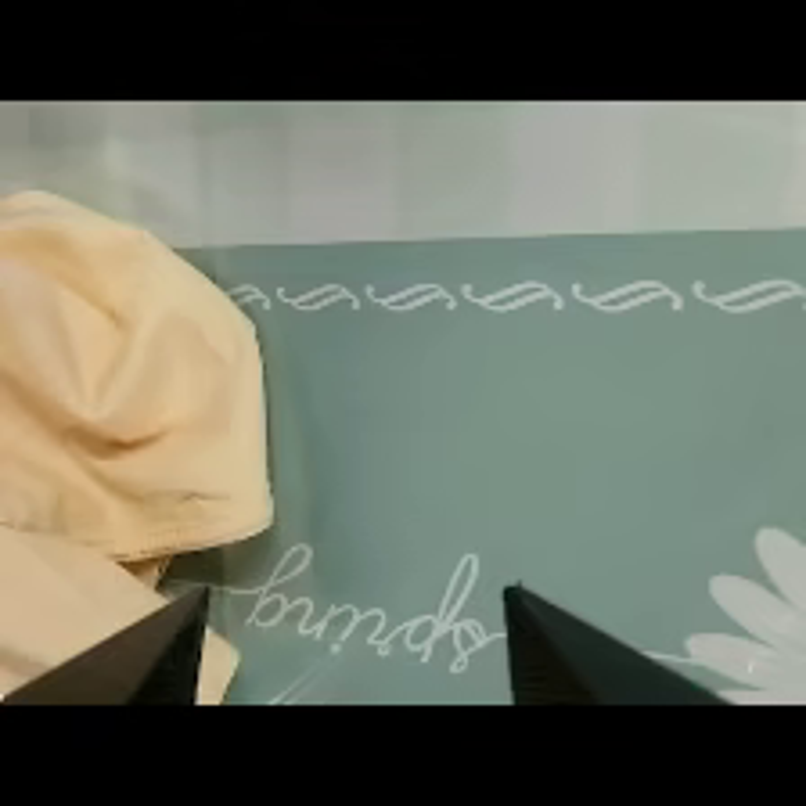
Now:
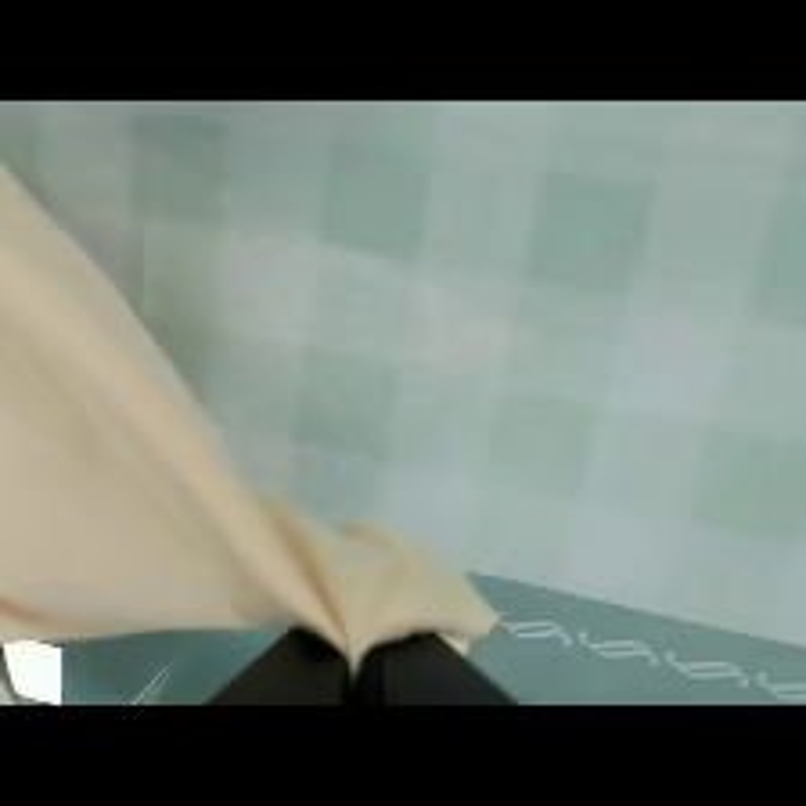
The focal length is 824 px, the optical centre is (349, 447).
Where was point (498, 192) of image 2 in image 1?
out of view
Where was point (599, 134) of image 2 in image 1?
out of view
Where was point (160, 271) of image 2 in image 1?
out of view
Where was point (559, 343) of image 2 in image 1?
out of view
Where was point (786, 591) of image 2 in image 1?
out of view
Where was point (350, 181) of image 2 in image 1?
out of view
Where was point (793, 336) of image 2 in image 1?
out of view
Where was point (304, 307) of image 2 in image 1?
out of view
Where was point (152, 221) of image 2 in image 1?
out of view
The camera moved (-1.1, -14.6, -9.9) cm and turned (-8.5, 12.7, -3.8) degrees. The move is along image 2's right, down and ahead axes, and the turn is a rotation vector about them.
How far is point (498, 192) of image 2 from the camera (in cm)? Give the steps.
Same point in image 1: out of view, so can't triangulate
Depth by eye ≈ 30.8 cm
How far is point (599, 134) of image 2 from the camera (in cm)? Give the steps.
Same point in image 1: out of view, so can't triangulate
Depth by eye ≈ 29.5 cm
